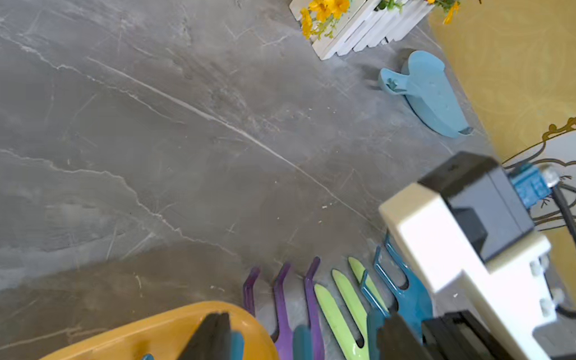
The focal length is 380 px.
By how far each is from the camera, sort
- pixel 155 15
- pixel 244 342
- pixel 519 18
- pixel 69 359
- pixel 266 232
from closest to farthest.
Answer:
pixel 69 359, pixel 244 342, pixel 266 232, pixel 155 15, pixel 519 18

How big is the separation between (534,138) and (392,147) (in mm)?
313

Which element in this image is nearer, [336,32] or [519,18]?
[336,32]

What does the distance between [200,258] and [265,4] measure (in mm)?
321

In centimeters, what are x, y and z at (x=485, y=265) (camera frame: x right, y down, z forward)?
(7.2, 2.8, 14.1)

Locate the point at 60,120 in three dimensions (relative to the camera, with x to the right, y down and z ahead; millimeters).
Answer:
(-185, -47, 308)

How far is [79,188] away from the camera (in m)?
0.30

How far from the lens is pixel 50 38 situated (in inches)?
12.83

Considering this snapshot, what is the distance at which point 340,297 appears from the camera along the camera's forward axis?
14.86 inches

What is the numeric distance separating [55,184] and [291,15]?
1.142ft

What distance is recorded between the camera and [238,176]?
1.209 feet

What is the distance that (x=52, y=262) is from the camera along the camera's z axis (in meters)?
0.28

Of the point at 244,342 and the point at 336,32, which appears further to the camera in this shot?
the point at 336,32

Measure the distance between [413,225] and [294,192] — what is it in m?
0.26

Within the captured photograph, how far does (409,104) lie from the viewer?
1.796 ft

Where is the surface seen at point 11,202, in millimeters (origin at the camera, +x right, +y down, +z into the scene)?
(-195, 12, 275)

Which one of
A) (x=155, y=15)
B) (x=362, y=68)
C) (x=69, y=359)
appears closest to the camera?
(x=69, y=359)

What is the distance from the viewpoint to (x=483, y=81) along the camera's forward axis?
26.72 inches

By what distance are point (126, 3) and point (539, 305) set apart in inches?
16.18

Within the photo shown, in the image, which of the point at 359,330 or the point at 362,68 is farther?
the point at 362,68

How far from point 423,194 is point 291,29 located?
39.4 centimetres

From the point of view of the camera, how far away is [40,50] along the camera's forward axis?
1.044 ft

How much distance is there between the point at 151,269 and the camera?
1.001 ft
